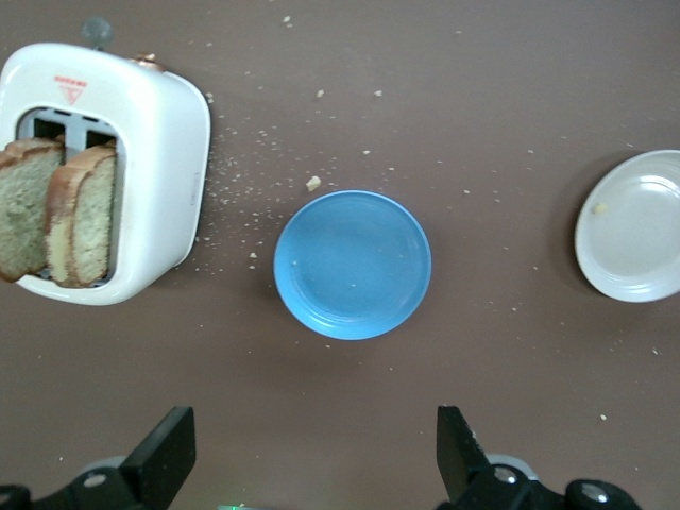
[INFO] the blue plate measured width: 20cm.
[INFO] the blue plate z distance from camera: 54cm.
